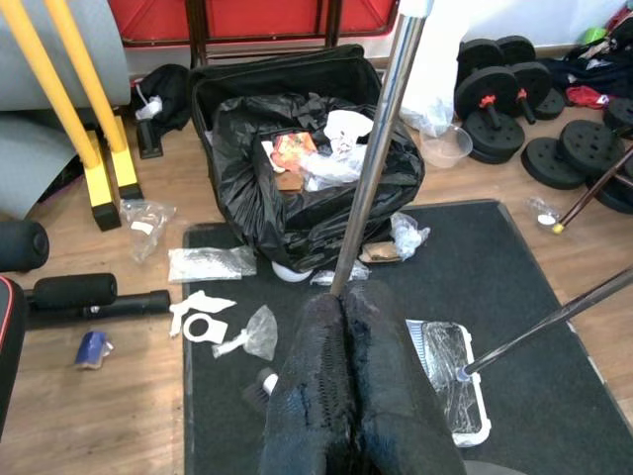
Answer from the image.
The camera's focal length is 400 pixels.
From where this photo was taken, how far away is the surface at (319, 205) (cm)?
87.9 centimetres

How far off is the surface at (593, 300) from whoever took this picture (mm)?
518 millimetres

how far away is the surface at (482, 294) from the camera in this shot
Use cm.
103.3 centimetres

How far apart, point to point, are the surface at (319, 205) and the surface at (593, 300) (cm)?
53.1 centimetres

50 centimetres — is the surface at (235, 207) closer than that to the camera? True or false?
false

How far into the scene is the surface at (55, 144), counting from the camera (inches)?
37.5 inches

